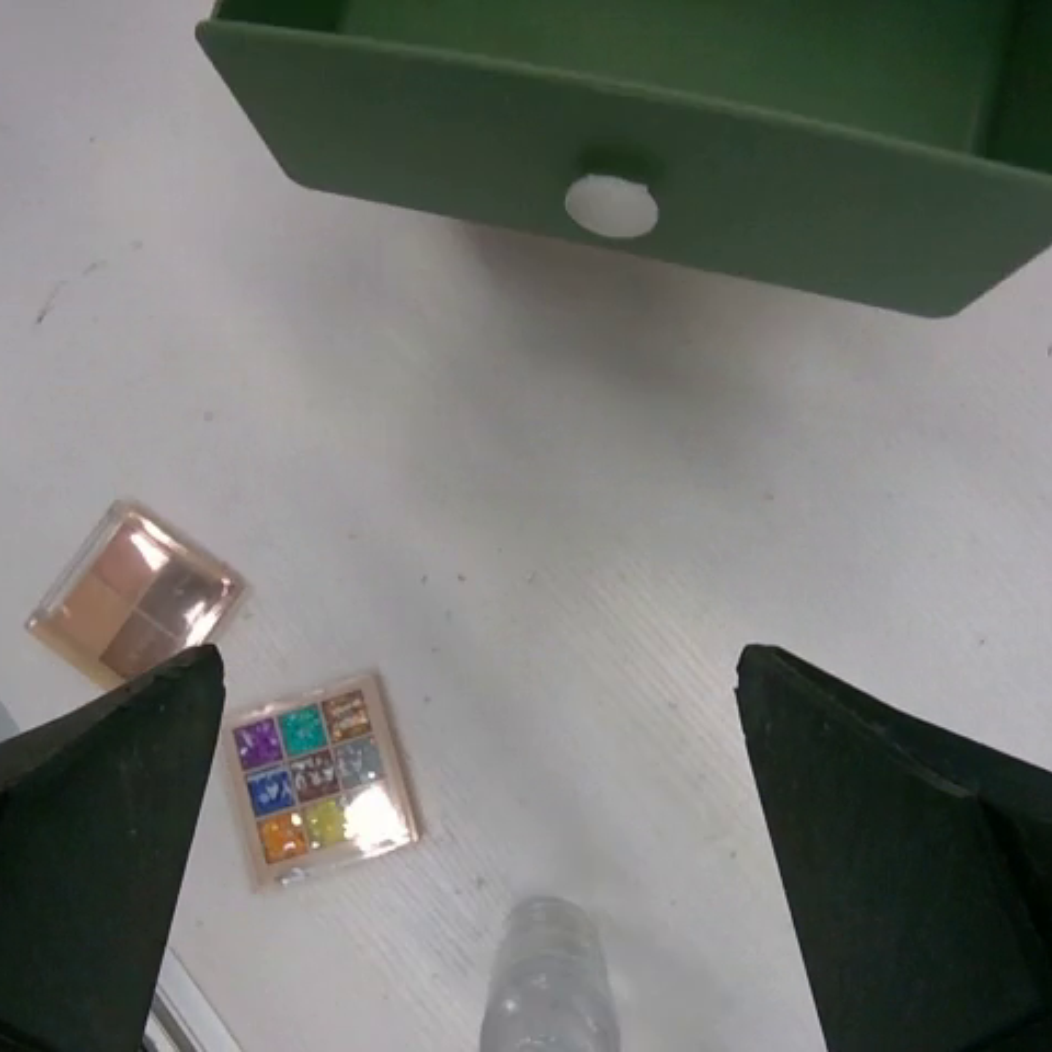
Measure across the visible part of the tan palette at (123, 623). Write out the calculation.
Actual size ≈ 7.1 cm
Edges: (88, 673), (187, 537)
Size in pixels = √((187 − 88)² + (673 − 537)²) = 168 px
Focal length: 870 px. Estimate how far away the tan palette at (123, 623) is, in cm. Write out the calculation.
Distance = focal length × actual size ÷ size in pixels = 870 × 7.1 ÷ 168 = 36.8 cm
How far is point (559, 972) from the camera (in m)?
0.25
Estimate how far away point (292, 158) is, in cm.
21.7
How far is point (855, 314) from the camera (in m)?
0.37
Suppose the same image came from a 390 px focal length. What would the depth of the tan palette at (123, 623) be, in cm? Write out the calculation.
Distance = focal length × actual size ÷ size in pixels = 390 × 7.1 ÷ 168 = 16.5 cm
